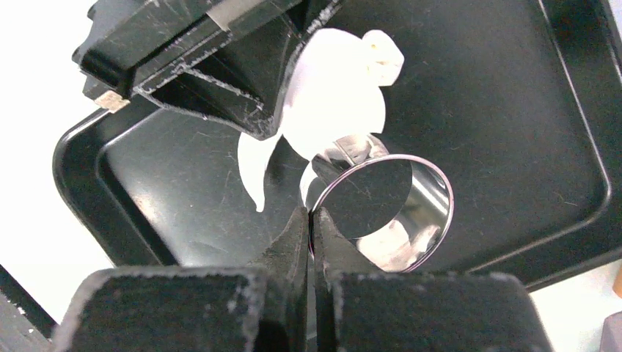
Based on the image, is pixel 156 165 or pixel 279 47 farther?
pixel 156 165

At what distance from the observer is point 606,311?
0.758ft

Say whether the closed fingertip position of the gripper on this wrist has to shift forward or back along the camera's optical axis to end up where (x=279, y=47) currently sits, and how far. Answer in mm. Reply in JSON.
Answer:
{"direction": "back", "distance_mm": 22}

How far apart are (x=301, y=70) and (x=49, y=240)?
0.249 metres

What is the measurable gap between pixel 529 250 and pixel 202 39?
24.4 cm

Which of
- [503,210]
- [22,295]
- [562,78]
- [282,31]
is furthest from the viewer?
[22,295]

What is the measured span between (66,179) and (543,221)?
0.333 m

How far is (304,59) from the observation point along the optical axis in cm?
20.1

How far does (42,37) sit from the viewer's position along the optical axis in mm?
215

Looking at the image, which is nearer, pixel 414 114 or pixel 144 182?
pixel 414 114

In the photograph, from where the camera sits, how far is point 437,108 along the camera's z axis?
0.670 ft

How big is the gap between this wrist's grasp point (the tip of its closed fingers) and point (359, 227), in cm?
8.8

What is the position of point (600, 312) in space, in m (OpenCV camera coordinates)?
(0.212, 0.100, 0.232)

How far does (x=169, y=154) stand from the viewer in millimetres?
229

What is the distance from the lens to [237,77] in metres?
0.139

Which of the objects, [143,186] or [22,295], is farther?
[22,295]

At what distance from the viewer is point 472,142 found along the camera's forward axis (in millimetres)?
208

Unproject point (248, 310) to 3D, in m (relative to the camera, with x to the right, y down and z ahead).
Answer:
(-0.007, 0.014, 0.032)

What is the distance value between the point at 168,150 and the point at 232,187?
0.053 metres

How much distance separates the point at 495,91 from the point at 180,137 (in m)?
0.213

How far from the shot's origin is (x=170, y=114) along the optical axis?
220 millimetres

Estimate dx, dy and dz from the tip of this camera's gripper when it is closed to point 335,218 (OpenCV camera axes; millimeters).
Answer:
(16, 12, 79)

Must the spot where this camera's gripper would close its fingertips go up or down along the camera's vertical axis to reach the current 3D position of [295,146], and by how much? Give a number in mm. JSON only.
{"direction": "up", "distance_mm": 38}

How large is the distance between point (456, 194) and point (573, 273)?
86 millimetres

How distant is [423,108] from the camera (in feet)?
0.673

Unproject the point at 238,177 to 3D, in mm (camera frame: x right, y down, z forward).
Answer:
(-54, 0, 229)

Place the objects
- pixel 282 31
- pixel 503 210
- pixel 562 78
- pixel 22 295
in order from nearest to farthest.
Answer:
pixel 282 31 < pixel 562 78 < pixel 503 210 < pixel 22 295
